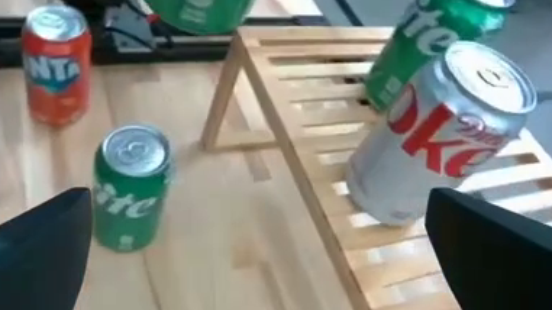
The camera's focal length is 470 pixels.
In a 180-degree rotated copy of this photo, is the gripper to the left of the green can @ <457, 12>? no
Relative to the gripper, which way, left or right in the camera view, is the Diet Coke can @ <464, 105>'s sideways misalignment? right
Moving the Diet Coke can @ <464, 105> which way, right or left, would make it more off-centre in the picture? right
To approach the green can @ <457, 12> from its side facing away from the gripper, should you come in from the left or right, in the camera's view? right
